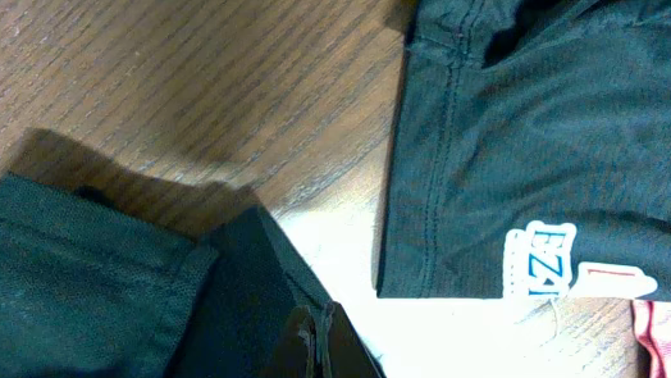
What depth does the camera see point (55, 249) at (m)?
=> 0.141 m
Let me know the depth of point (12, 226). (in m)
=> 0.139 m
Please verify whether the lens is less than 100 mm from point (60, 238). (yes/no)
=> no
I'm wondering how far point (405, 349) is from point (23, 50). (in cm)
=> 17.9 cm
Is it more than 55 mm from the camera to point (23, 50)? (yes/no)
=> yes
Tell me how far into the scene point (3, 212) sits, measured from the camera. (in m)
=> 0.138 m
